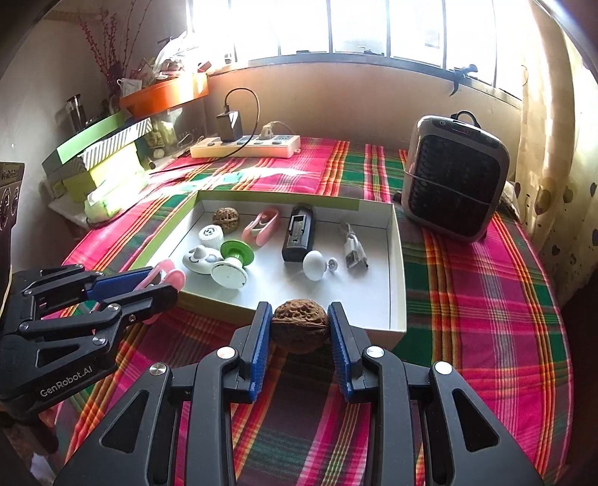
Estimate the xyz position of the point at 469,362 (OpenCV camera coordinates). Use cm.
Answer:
(14.2, 9.2, 13.4)

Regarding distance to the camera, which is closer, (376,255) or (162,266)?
(162,266)

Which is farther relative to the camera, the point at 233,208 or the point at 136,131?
the point at 136,131

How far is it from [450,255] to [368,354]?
20.6 cm

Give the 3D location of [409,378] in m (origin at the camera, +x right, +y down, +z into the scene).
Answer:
(0.039, 0.044, 0.065)

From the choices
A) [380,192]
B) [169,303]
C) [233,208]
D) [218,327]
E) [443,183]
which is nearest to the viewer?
[169,303]

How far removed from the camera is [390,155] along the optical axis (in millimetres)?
424

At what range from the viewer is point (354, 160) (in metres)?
0.401

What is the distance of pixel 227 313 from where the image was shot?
6.40 inches

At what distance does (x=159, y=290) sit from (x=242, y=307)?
0.057 meters

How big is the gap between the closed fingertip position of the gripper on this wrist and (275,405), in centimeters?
7.2

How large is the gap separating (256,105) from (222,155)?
0.738 feet

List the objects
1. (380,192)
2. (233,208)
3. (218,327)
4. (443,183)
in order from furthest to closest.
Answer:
(380,192), (233,208), (443,183), (218,327)

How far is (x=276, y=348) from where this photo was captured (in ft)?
0.537

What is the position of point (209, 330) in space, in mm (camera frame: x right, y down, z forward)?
(-74, 67, 176)

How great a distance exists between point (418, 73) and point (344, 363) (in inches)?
23.10

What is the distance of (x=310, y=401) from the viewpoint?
0.134 meters

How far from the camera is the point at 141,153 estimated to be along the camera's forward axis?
513 millimetres

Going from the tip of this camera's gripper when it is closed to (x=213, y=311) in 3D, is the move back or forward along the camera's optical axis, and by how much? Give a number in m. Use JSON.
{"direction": "forward", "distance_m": 0.038}

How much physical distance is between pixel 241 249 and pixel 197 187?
22.2cm

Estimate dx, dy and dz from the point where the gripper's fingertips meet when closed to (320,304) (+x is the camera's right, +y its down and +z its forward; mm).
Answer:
(18, 8, 60)

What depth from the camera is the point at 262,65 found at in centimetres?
46.5

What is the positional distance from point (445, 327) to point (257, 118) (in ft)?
2.104

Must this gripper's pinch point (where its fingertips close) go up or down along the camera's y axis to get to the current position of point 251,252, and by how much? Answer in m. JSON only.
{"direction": "up", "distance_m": 0.036}

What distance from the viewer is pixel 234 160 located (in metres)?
0.433

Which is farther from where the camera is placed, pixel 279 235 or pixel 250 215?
pixel 250 215

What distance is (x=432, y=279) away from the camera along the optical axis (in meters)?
0.198
